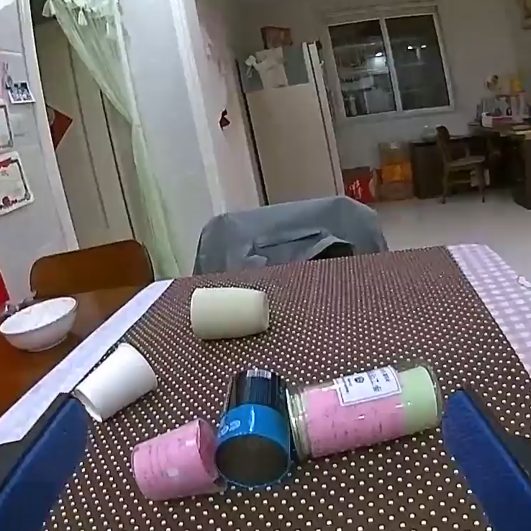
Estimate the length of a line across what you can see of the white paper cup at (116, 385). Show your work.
Physical size: about 6.1 cm
Edge pixels: (97, 366), (133, 402)
Size in pixels = sqrt((133 - 97)^2 + (402 - 366)^2) = 51 px
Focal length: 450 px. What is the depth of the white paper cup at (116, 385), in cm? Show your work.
Depth = focal length * physical size / size in pixels = 450 * 6.1 / 51 = 53.8 cm
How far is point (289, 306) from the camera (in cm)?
73.1
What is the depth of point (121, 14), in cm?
228.8
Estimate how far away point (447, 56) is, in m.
4.466
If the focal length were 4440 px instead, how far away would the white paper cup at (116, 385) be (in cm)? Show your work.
Depth = focal length * physical size / size in pixels = 4440 * 6.1 / 51 = 531.1 cm
